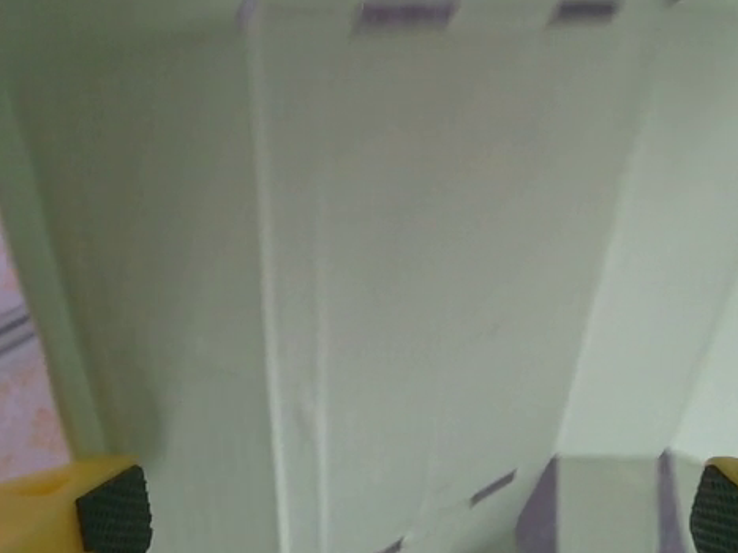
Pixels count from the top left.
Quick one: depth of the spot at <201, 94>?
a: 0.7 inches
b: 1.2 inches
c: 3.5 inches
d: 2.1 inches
c
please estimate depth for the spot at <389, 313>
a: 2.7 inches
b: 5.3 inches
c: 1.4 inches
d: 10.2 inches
b
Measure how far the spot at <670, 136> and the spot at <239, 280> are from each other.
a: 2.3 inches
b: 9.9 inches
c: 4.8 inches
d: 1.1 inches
c
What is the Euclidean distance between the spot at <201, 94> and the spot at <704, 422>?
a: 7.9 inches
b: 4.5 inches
a
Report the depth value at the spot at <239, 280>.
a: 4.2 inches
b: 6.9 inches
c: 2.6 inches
a
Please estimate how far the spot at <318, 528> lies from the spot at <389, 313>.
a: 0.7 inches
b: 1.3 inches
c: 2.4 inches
c
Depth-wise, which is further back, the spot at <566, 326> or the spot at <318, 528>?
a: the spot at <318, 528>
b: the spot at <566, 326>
b
